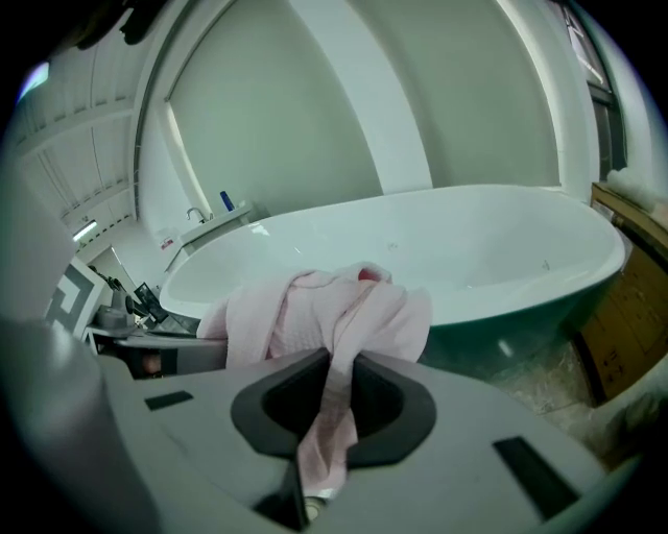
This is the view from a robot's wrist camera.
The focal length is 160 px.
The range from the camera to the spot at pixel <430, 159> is 57.9 cm.
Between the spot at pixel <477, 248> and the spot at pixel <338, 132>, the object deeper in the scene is the spot at pixel <338, 132>.
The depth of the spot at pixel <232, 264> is 66.1 cm.
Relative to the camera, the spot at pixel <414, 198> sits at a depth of 53.8 cm.
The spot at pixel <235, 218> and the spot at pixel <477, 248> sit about 126.4 cm from each other.
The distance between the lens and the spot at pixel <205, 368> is 9.8 cm.
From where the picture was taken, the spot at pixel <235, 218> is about 86.4 cm away.
